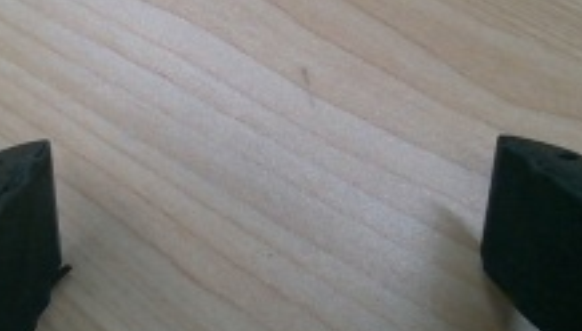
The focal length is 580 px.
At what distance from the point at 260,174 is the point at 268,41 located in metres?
0.032

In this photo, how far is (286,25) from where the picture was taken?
12.8cm

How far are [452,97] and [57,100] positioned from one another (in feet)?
0.268

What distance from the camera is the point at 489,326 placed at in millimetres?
105

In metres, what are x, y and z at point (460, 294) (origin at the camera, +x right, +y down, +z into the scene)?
(0.029, 0.022, 0.107)

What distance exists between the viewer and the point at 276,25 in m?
0.128

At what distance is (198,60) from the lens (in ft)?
0.400

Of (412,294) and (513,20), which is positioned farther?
(513,20)

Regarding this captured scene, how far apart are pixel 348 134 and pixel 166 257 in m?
0.043

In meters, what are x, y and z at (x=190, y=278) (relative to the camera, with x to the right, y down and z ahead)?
(-0.018, 0.020, 0.102)

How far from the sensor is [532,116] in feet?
0.408

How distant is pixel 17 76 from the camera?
4.55 inches

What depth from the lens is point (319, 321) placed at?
0.102 metres

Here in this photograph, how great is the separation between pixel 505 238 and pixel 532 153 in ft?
0.043

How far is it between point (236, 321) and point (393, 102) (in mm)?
54

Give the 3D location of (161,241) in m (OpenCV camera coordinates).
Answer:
(-0.024, 0.014, 0.104)

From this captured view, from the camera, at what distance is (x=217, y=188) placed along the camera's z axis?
110 millimetres

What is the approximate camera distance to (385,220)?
0.111 metres

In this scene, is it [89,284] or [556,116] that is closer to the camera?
[89,284]

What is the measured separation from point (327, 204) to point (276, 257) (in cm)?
1.4
